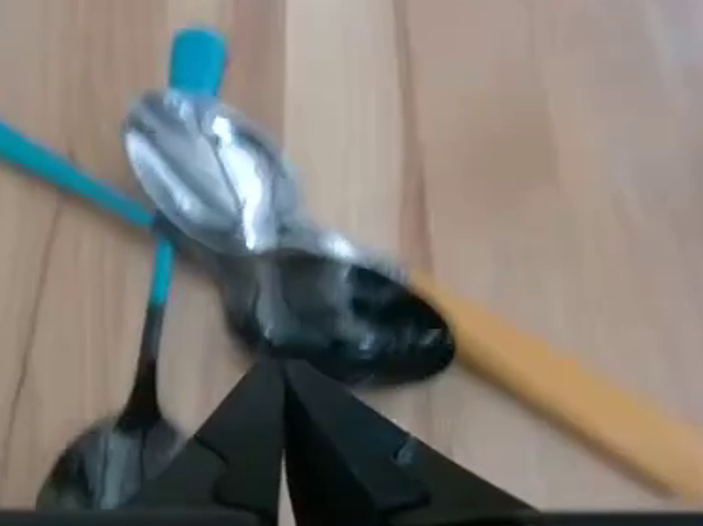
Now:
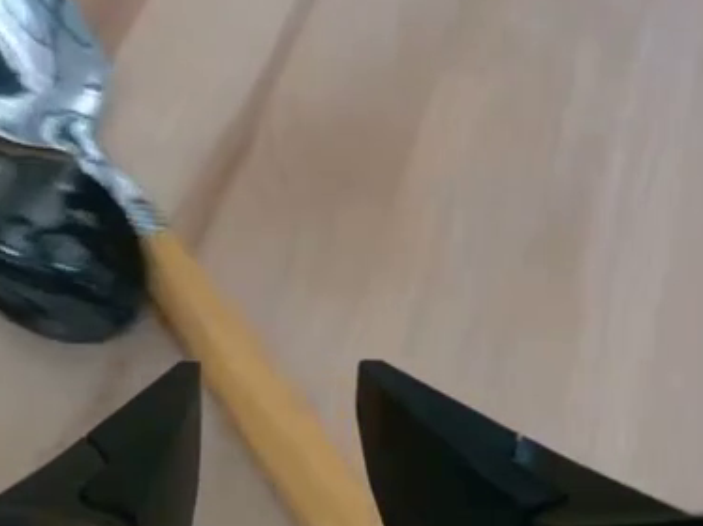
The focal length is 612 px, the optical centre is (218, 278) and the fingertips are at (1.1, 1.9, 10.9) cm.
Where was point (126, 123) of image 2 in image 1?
[320, 200]
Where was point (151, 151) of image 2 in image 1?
[351, 214]
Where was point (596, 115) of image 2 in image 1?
[684, 50]
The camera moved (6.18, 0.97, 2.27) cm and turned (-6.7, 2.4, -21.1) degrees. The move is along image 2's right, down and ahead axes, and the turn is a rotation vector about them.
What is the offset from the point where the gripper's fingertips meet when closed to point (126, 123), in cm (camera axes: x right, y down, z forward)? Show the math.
In image 1: (320, 200)
Lens distortion: small
Without the rotation = (320, 200) rotated by (6.7, -2.4, 21.1) degrees = (331, 166)
Shift in x = 331 − 126 = 205 px
Pixels from centre = 331 − 218 = 113 px
Depth = (focal length × move right − pixels from centre × move ahead) / shift = (612 × 6.18 − 113 × 2.27) / 205 = (3782.16 − 256.51) / 205 = 3525.65 / 205 = 17.2 cm
Right of the camera = (x − centre x) × depth / focal length = (126 − 218) × 17.2 / 612 = -2.6 cm
Down from the camera = (y − centre y) × depth / focal length = (123 − 278) × 17.2 / 612 = -4.4 cm
From the fingertips = (right, down, depth) − fingertips = (-2.6, -4.4, 17.2) − (1.1, 1.9, 10.9) = (-3.7, -6.3, 6.3) cm
Would closing now pinch that exact spot? no
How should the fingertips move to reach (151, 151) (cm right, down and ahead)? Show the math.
In image 1: (351, 214)
Lens distortion: small
Without the rotation = (351, 214) rotated by (6.7, -2.4, 21.1) degrees = (354, 191)
Shift in x = 354 − 151 = 203 px
Pixels from centre = 354 − 218 = 136 px
Depth = (focal length × move right − pixels from centre × move ahead) / shift = (612 × 6.18 − 136 × 2.27) / 203 = (3782.16 − 308.72) / 203 = 3473.44 / 203 = 17.1 cm
Right of the camera = (x − centre x) × depth / focal length = (151 − 218) × 17.1 / 612 = -1.9 cm
Down from the camera = (y − centre y) × depth / focal length = (151 − 278) × 17.1 / 612 = -3.5 cm
From the fingertips = (right, down, depth) − fingertips = (-1.9, -3.5, 17.1) − (1.1, 1.9, 10.9) = (-3.0, -5.4, 6.2) cm
Would closing now pinch that exact spot? no
